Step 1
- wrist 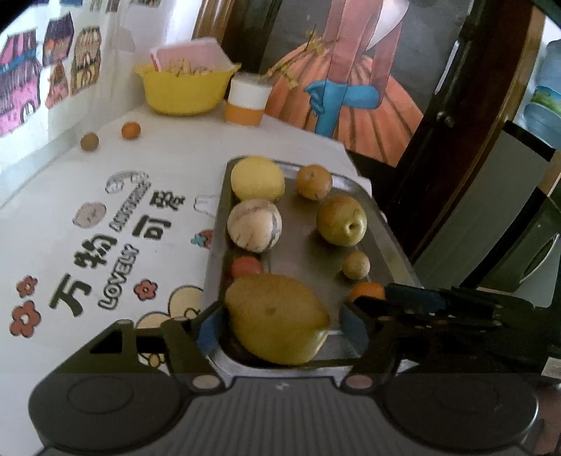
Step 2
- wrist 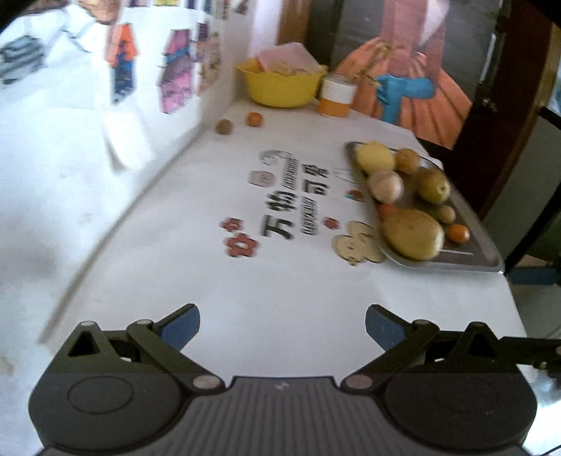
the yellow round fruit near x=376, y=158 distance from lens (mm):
353
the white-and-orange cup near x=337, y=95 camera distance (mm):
523
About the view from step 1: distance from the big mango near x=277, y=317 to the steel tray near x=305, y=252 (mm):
135
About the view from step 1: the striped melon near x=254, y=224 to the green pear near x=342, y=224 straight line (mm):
84
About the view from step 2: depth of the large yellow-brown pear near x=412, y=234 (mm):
237
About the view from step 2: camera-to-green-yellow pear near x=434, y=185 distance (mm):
322
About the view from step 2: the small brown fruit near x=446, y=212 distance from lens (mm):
313
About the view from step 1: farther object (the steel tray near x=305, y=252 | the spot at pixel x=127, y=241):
steel tray near x=305, y=252
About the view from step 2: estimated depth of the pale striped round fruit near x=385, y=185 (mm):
309
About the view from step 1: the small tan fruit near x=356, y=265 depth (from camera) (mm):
232
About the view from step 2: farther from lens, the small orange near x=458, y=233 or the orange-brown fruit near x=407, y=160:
orange-brown fruit
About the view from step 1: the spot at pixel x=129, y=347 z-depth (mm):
68
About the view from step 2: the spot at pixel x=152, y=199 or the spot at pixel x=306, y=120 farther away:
spot at pixel x=306, y=120
